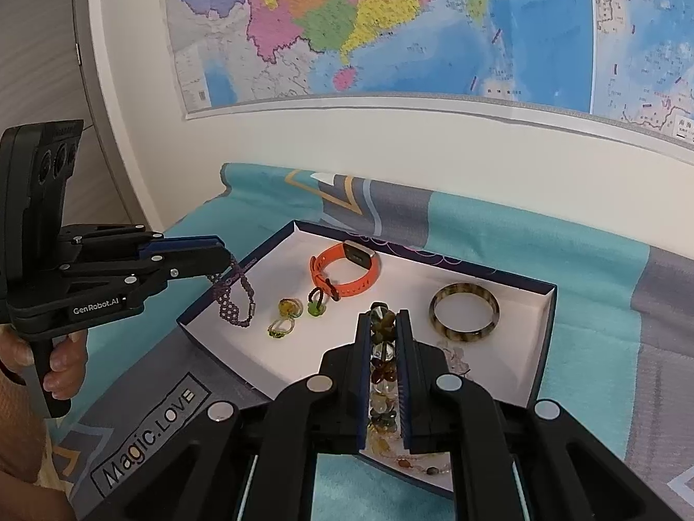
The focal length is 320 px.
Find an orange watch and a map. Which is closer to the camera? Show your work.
Orange watch: pixel (353, 252), depth ≈ 32.7 cm
Map: pixel (414, 3), depth ≈ 24.9 cm
Compare the depths: 24.9 < 32.7
Closer to the camera: map
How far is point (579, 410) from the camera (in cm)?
17.5
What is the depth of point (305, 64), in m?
0.36
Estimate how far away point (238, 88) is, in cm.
45.5
